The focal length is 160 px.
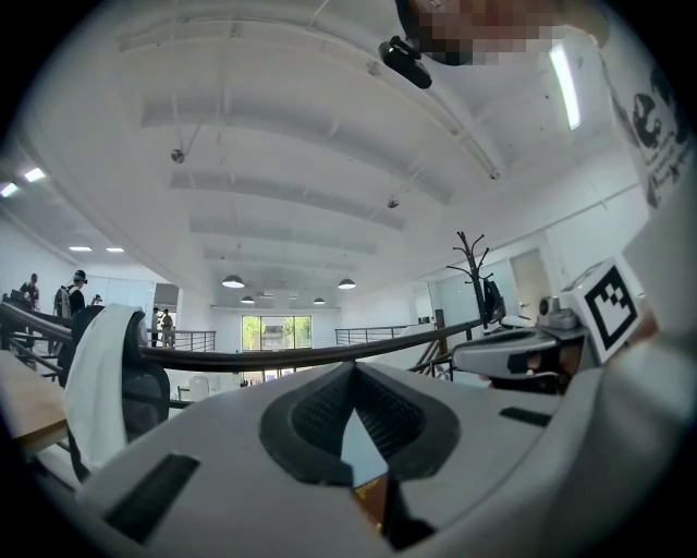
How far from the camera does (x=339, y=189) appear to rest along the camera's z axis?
3.122 meters

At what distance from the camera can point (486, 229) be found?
2544 millimetres

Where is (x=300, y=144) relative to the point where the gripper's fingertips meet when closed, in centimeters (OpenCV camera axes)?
(-76.4, -207.6, 186.4)

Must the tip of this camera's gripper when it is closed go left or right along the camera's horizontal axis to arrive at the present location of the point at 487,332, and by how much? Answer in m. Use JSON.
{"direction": "right", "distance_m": 0.956}

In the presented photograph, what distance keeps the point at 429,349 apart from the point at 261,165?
4.781 m

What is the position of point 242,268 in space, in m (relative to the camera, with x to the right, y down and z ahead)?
(-3.780, -0.391, 5.100)

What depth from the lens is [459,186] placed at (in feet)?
9.474

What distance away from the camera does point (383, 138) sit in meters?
2.061

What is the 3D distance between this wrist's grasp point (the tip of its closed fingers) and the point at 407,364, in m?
3.165

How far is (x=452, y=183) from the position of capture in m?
2.836

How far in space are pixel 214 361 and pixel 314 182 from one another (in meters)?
3.277

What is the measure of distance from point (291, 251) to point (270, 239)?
35.70 inches

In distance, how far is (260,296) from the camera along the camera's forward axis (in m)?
6.046

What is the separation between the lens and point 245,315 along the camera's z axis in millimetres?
5791

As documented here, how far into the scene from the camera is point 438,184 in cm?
292.8

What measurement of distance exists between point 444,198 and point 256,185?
4.035 m

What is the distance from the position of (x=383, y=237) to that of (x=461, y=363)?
16.451 ft

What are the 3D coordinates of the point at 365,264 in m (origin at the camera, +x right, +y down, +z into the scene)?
(0.526, -0.560, 5.841)

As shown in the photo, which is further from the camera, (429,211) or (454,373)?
(429,211)

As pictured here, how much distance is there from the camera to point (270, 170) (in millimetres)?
2474

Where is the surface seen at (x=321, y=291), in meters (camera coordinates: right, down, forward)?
(-1.257, 0.510, 7.024)

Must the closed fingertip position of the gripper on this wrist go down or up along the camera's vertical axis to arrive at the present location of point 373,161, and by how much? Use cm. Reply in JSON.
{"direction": "up", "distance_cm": 200.7}

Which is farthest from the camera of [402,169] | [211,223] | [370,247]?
[370,247]

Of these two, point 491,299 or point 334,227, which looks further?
point 334,227

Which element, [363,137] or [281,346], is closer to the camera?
[363,137]

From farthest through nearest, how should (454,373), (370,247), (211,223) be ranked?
(370,247) > (211,223) > (454,373)

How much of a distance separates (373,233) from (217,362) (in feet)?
15.244
